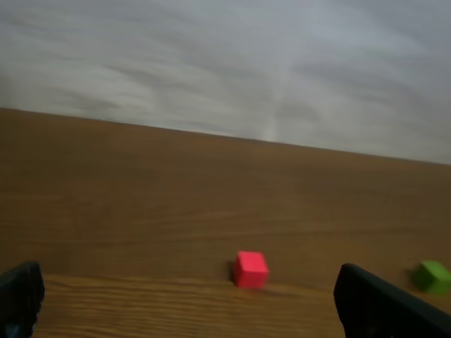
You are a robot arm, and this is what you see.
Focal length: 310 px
If a tag for the gripper must sit beside it facing away from the red cube near (251, 271), should it go on the gripper's right or left side?
Answer:
left
Scanning sideways across the image, starting from which edge, left or right, would the green cube near (434, 280) turn up sooner?
Answer:
right
